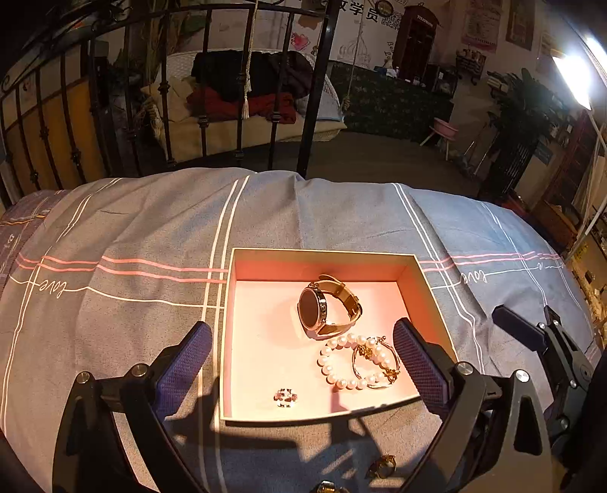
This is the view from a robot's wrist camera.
**Okay, the surface at <412, 237> versus the surface at <172, 358>: which one's closer to the camera? Answer in a sentence.**
The surface at <172, 358> is nearer.

**I need to know which is nearer the camera, the black iron bed rail at <315, 94> or the surface at <370, 175>. Tell me briefly. It may not be in the frame, in which case answer "none".**
Looks like the black iron bed rail at <315, 94>.

**Determine whether the surface at <363, 423> is positioned at a distance of less than 0.3 m from the camera. (yes/no)**
Yes.

